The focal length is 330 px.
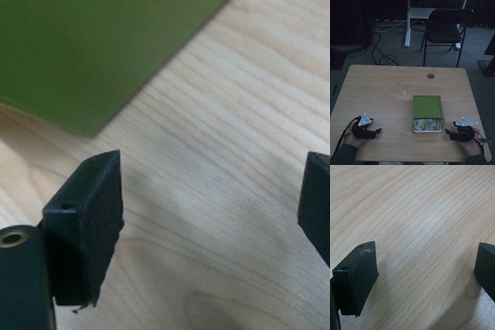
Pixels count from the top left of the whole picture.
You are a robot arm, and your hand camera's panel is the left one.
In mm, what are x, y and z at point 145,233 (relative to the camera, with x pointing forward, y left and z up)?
(116, 7, -24)

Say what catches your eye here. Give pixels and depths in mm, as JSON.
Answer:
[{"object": "green box", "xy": [70, 40], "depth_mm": 97}]

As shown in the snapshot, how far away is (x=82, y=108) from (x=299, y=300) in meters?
0.10

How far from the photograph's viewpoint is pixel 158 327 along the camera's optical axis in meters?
0.10

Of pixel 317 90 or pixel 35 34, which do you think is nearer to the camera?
pixel 35 34

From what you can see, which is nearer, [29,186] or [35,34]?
[35,34]

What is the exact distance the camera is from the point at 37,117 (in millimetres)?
102

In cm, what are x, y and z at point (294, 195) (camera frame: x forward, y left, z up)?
(12.0, -4.8, -1.1)

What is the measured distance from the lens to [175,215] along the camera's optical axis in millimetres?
119

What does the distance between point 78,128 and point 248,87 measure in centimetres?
7.5

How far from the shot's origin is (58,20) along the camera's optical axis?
90 mm

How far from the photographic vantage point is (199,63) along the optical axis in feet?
0.50

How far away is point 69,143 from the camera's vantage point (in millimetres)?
133

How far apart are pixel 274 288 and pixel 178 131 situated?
0.07 m

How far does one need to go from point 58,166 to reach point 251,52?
0.10 m

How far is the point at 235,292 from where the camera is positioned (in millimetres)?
106

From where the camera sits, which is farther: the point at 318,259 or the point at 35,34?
the point at 318,259

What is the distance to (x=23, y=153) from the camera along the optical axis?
0.13m
